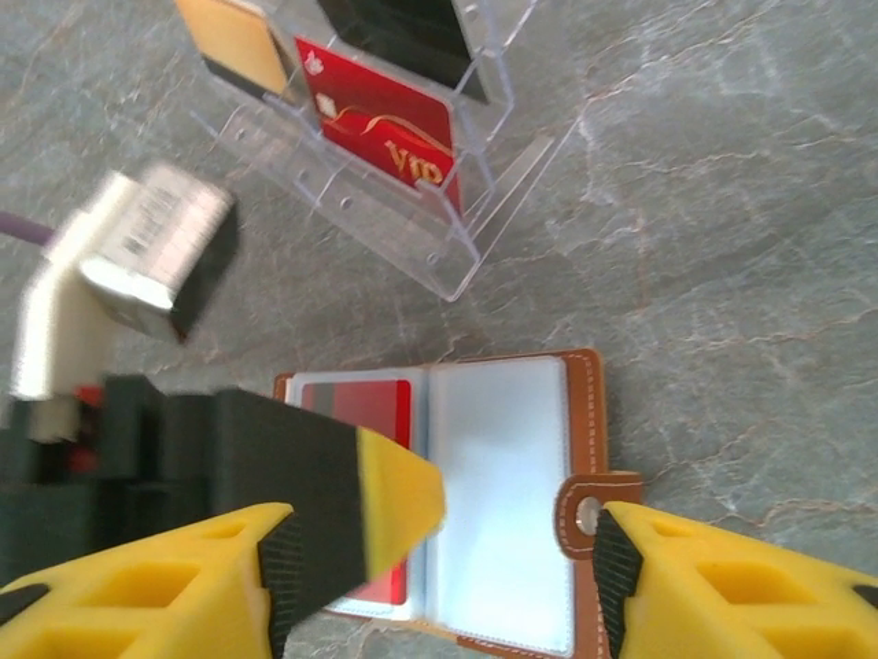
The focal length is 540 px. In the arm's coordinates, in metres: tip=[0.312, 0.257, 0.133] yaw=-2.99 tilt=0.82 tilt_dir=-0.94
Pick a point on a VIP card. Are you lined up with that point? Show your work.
VIP card: pixel (384, 131)
Spot straight below the gripper: (590, 493)
Offset right in the picture ≈ -0.056 m
Offset up in the picture ≈ 0.134 m
Picture right, in the arm's axes = (cos(yaw), sin(yaw)) = (cos(-2.99), sin(-2.99)) = (-0.989, -0.151)
Picture up, in the arm's axes = (-sin(yaw), cos(yaw)) = (0.151, -0.989)
Move = offset right × picture right + offset up × picture up = -0.056 × (-0.989, -0.151) + 0.134 × (0.151, -0.989) = (0.076, -0.124) m
Goal = tip + move = (0.312, 0.257) + (0.076, -0.124) = (0.388, 0.133) m
Length of the move = √(0.076² + (-0.124)²) = 0.145 m
Lined up (within 0.02 m)? 0.145 ≥ 0.02, so no
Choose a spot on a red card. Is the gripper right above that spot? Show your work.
Red card: pixel (361, 411)
Spot straight below the gripper: (590, 493)
Offset right in the picture ≈ -0.088 m
Offset up in the picture ≈ 0.033 m
Picture right, in the arm's axes = (cos(yaw), sin(yaw)) = (cos(-2.99), sin(-2.99)) = (-0.989, -0.151)
Picture up, in the arm's axes = (-sin(yaw), cos(yaw)) = (0.151, -0.989)
Move = offset right × picture right + offset up × picture up = -0.088 × (-0.989, -0.151) + 0.033 × (0.151, -0.989) = (0.092, -0.019) m
Goal = tip + move = (0.312, 0.257) + (0.092, -0.019) = (0.404, 0.238) m
Length of the move = √(0.092² + (-0.019)²) = 0.094 m
Lined up (within 0.02 m)? 0.094 ≥ 0.02, so no
